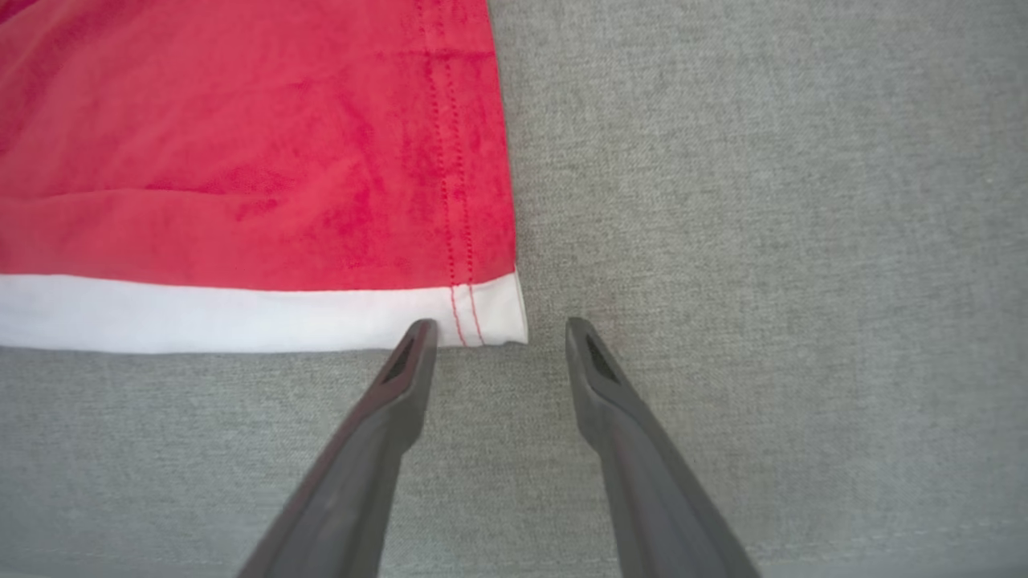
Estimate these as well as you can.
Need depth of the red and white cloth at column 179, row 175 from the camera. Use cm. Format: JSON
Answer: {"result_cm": 11.8}
